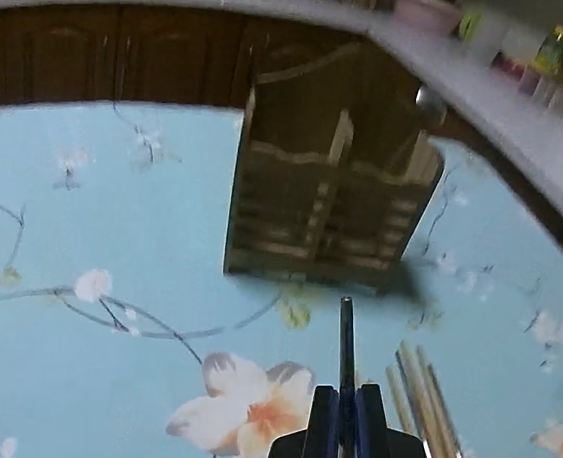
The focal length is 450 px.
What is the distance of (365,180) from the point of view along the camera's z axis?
0.316 meters

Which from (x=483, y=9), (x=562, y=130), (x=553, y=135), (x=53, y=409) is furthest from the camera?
(x=483, y=9)

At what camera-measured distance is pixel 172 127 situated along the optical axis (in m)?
0.549

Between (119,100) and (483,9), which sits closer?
(119,100)

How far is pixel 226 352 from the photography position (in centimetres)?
30.6

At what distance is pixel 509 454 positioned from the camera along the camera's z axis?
27.0 cm

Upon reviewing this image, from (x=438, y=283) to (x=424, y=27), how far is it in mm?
1439

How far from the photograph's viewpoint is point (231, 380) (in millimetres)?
287

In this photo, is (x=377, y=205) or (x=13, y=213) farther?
(x=13, y=213)

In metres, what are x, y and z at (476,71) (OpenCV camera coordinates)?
(0.524, -0.454, 1.109)

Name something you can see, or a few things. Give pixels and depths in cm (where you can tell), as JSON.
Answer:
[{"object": "wooden chopsticks", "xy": [422, 390], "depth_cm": 30.8}, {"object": "floral tablecloth", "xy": [38, 332], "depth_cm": 28.2}, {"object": "thin metal chopstick", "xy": [346, 346]}, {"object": "slatted wooden utensil holder", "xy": [335, 202], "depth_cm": 32.9}]

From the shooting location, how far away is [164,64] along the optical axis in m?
1.216

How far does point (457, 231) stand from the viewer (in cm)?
49.7

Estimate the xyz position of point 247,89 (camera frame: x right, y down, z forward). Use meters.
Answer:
(-0.110, -0.428, 1.324)

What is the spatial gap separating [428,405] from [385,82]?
0.828 feet

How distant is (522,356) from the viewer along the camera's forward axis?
355 mm

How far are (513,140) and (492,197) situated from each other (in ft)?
0.541

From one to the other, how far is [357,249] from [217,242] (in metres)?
0.125
